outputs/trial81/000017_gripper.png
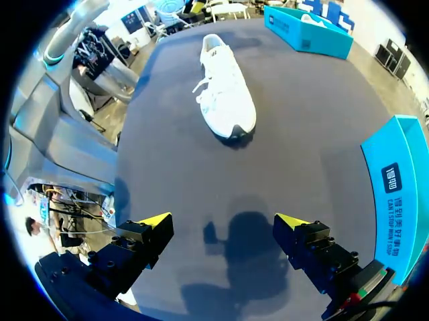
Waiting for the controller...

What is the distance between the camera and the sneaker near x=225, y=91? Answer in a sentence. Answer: From the look of it, the sneaker near x=225, y=91 is 8.9 inches from the camera.
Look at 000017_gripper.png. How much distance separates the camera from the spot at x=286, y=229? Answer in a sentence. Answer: The z-distance from the camera to the spot at x=286, y=229 is 3.6 inches.
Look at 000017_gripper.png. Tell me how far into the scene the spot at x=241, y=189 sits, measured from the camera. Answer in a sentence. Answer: The spot at x=241, y=189 lies at roughly 9.7 inches from the camera.
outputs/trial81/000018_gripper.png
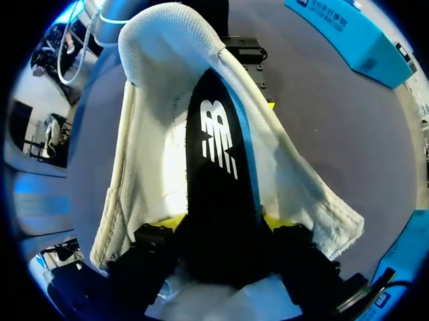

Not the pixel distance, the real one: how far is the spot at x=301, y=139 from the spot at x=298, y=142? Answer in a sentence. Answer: The direct distance between the spot at x=301, y=139 and the spot at x=298, y=142 works out to 0.2 inches.
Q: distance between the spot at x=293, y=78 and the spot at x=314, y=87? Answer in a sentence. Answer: As the crow flies, the spot at x=293, y=78 to the spot at x=314, y=87 is 1.3 inches.
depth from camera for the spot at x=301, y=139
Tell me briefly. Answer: The spot at x=301, y=139 sits 5.4 inches from the camera.
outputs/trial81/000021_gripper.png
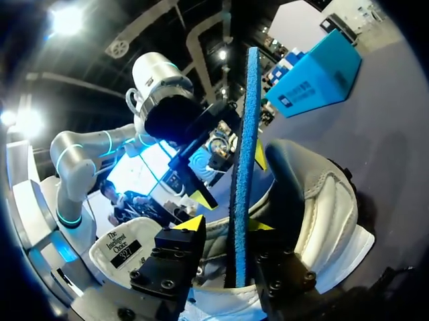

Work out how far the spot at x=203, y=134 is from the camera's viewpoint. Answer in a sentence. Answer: The spot at x=203, y=134 lies at roughly 7.5 inches from the camera.
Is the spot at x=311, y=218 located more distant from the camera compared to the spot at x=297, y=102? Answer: no
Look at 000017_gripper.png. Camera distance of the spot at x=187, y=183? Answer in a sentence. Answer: Looking through the camera, the spot at x=187, y=183 is about 10.5 inches away.
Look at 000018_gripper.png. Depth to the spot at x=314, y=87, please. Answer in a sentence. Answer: The spot at x=314, y=87 lies at roughly 5.6 inches from the camera.
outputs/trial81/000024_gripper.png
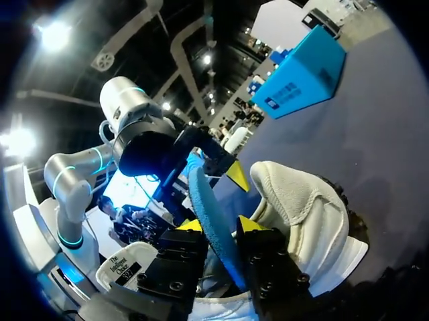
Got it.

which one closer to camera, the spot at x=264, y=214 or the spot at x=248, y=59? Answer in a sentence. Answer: Between the spot at x=264, y=214 and the spot at x=248, y=59, the lens is nearest to the spot at x=264, y=214.
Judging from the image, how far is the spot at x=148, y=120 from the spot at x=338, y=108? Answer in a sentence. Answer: distance from the spot at x=148, y=120 to the spot at x=338, y=108 is roughly 13.7 inches
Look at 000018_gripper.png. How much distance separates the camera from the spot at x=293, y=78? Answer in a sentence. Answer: Seen from the camera, the spot at x=293, y=78 lies at a depth of 5.8 inches.
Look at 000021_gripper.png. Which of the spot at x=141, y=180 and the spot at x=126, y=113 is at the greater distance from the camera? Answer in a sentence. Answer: Between the spot at x=141, y=180 and the spot at x=126, y=113, the object deeper in the scene is the spot at x=126, y=113.
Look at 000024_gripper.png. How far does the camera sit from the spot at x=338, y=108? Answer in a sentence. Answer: The spot at x=338, y=108 lies at roughly 8.0 inches from the camera.
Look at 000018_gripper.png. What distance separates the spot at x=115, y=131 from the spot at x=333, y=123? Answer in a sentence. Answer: The direct distance between the spot at x=115, y=131 and the spot at x=333, y=123 works out to 11.8 inches.
